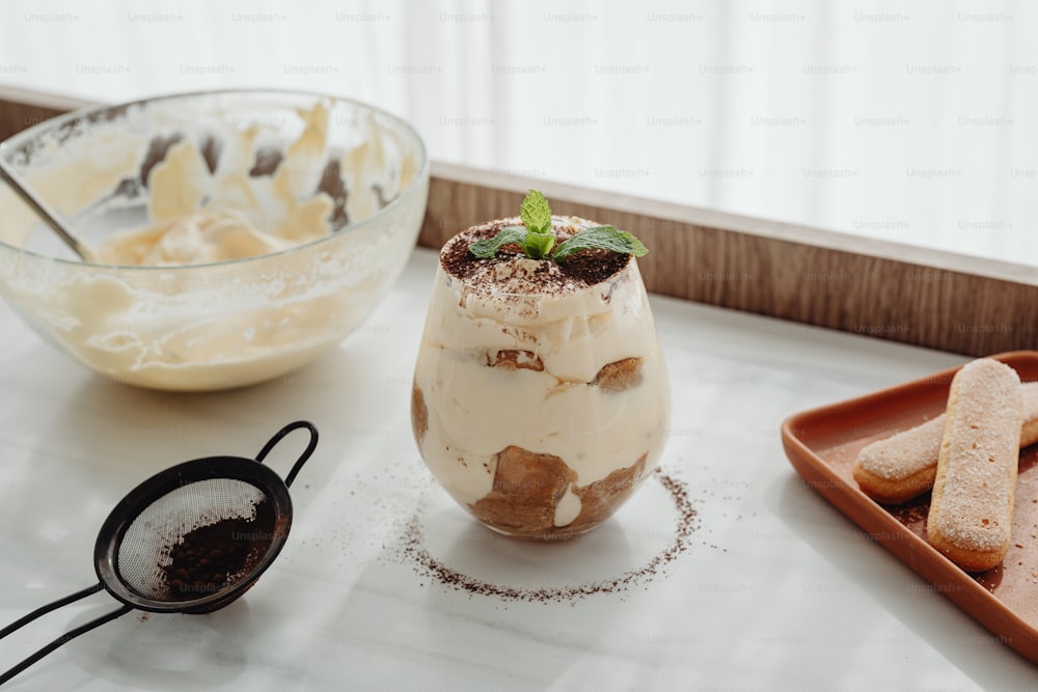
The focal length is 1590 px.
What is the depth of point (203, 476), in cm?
63.3
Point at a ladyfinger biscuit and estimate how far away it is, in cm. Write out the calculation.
Location: (978, 466)
Opposite edges: (965, 568), (988, 358)
Apparent span = sqrt((988 - 965)**2 + (568 - 358)**2) = 211 px
Actual span ~ 8.0 cm
Distance from the camera = focal length * actual span / apparent span = 1590 * 8.0 / 211 = 60.3 cm
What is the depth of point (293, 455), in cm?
68.3
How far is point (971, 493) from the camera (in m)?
0.59
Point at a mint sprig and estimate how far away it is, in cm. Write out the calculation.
Location: (545, 240)
Opposite edges: (470, 244), (645, 246)
Apparent span = sqrt((645 - 470)**2 + (246 - 244)**2) = 175 px
Actual span ~ 6.3 cm
Distance from the camera = focal length * actual span / apparent span = 1590 * 6.3 / 175 = 57.2 cm
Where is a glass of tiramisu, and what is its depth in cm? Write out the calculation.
Location: (539, 375)
Opposite edges: (539, 194), (542, 536)
Apparent span = sqrt((542 - 539)**2 + (536 - 194)**2) = 342 px
Actual span ~ 12.4 cm
Distance from the camera = focal length * actual span / apparent span = 1590 * 12.4 / 342 = 57.6 cm
